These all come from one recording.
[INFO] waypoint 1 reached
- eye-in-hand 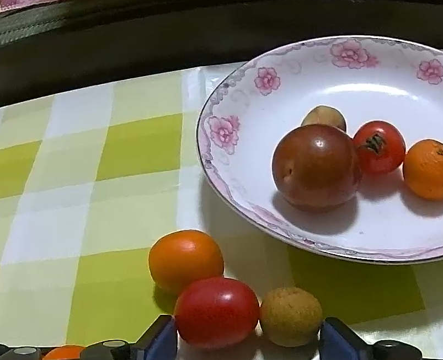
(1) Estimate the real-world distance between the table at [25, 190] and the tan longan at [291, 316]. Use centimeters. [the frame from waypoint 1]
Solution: 20.5
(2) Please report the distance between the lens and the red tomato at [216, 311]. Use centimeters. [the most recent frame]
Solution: 13.5
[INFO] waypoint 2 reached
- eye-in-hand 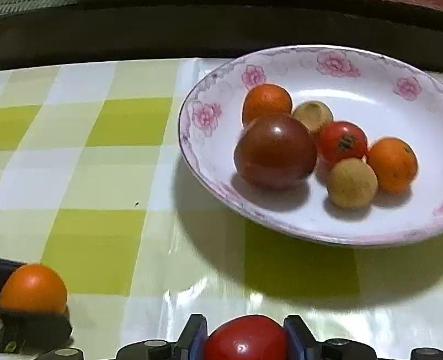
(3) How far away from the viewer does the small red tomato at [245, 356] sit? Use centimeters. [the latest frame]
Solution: 11.7
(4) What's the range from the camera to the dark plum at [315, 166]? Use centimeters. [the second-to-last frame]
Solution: 17.5
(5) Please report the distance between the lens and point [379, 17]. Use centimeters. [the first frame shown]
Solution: 28.1
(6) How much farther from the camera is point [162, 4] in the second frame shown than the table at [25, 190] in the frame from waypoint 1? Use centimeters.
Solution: 6.6
